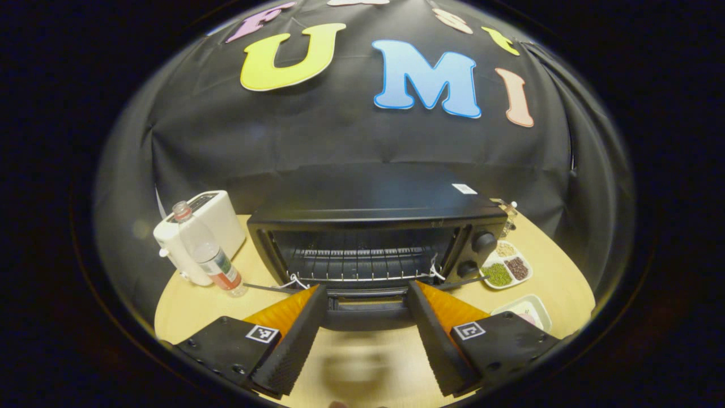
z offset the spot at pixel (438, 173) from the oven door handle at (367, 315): 0.207 m.
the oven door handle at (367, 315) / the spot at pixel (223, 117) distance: 0.655 m.
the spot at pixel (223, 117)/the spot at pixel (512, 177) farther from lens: The spot at pixel (512, 177).
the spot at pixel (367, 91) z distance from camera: 0.395 m.
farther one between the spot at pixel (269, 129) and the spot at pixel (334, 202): The spot at pixel (269, 129).
